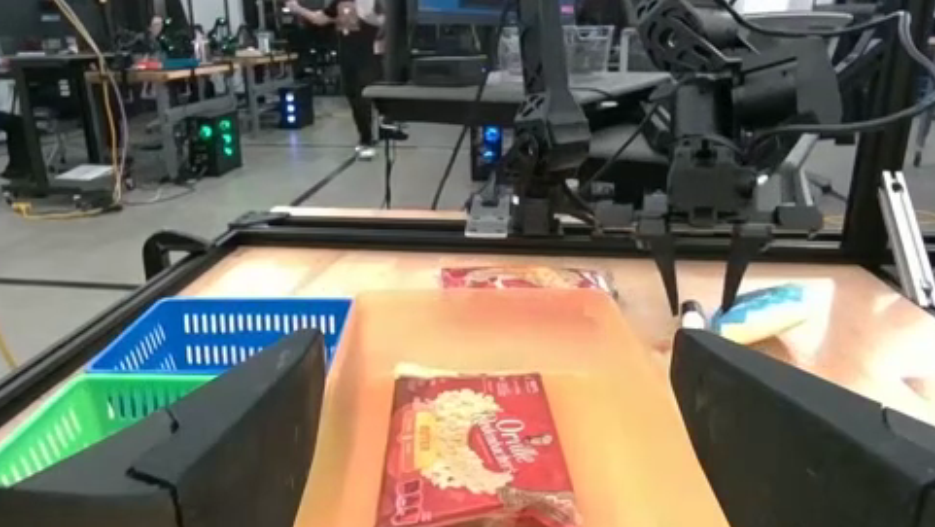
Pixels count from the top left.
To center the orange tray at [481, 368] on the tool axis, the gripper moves 0.021 metres to the right and 0.200 metres down.
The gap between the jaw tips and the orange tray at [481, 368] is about 0.378 metres.
